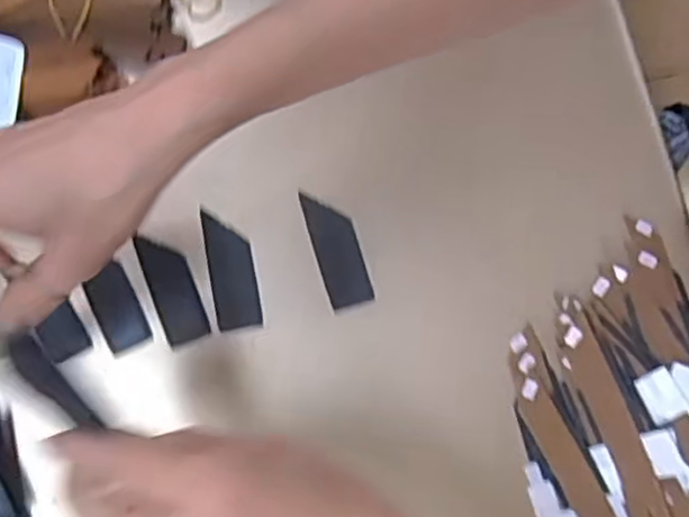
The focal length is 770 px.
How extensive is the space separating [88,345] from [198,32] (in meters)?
0.180

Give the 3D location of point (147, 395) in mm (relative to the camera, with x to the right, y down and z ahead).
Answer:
(-98, 68, 385)

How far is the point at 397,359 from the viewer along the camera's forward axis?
0.395m

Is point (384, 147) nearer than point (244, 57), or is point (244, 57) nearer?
point (244, 57)

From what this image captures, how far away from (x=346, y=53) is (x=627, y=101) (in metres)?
0.162

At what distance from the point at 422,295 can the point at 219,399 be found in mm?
115

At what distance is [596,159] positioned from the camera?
16.07 inches

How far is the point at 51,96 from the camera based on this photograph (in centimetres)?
40.1

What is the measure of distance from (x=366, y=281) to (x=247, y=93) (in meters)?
0.125

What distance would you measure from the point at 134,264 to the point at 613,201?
0.253m

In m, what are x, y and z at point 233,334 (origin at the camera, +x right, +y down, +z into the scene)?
(-0.057, 0.039, 0.394)

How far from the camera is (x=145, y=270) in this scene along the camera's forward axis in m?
0.399

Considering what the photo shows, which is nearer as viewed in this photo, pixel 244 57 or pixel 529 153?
pixel 244 57

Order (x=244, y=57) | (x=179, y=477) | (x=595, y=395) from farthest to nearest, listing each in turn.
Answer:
(x=595, y=395) → (x=244, y=57) → (x=179, y=477)

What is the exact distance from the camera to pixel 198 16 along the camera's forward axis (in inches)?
16.91

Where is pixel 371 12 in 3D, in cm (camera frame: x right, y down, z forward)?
(1.1, -10.3, 32.6)

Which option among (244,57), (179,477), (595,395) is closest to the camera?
(179,477)

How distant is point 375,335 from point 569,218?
0.394 feet

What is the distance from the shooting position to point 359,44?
0.335m

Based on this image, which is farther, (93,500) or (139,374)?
(139,374)

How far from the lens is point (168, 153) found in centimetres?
31.0

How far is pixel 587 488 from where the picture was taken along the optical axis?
370mm

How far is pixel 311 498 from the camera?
0.252 m
